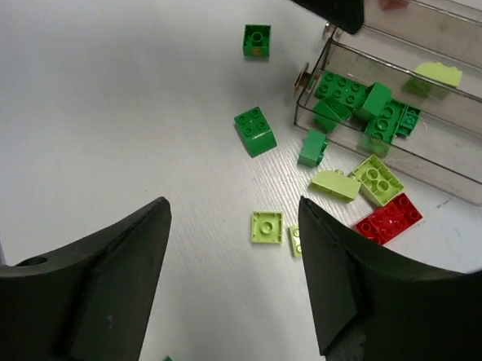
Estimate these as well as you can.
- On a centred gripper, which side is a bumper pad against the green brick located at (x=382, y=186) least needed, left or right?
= left
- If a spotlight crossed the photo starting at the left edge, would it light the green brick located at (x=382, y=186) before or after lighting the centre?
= after
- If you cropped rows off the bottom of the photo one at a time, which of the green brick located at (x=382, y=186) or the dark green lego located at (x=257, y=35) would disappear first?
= the green brick
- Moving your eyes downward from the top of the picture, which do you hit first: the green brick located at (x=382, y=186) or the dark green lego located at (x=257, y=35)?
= the dark green lego
